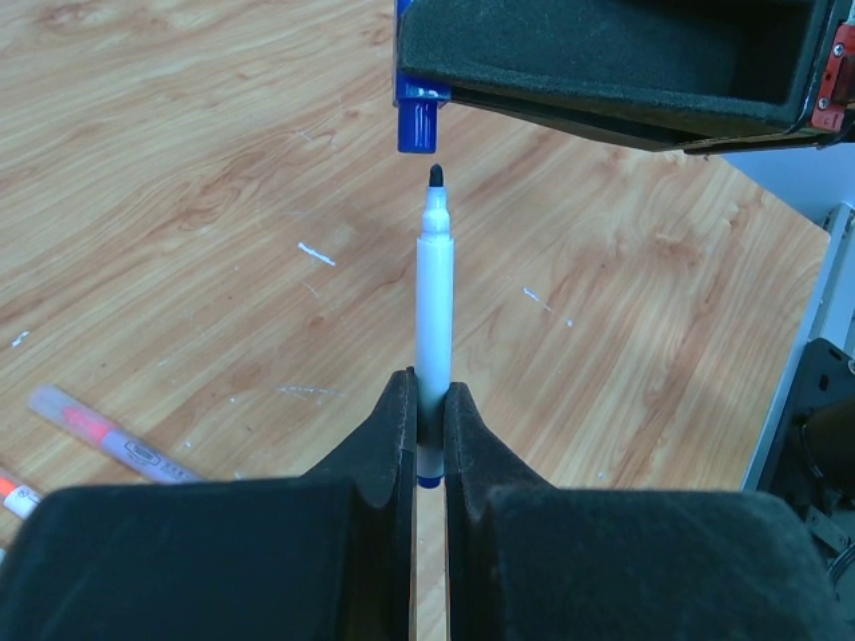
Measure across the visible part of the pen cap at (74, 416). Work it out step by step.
Actual size ≈ 3.8 cm
Endpoints: (34, 392), (105, 435)
Size in the image = √((105 − 34)² + (435 − 392)²) = 83 px
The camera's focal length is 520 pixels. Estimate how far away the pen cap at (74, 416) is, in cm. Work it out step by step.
Depth = focal length × actual size ÷ size in the image = 520 × 3.8 ÷ 83 = 23.8 cm
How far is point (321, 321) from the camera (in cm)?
30.2
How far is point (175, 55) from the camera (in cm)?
37.4
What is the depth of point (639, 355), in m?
0.353
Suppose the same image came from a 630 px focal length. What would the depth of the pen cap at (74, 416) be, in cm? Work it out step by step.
Depth = focal length × actual size ÷ size in the image = 630 × 3.8 ÷ 83 = 28.8 cm
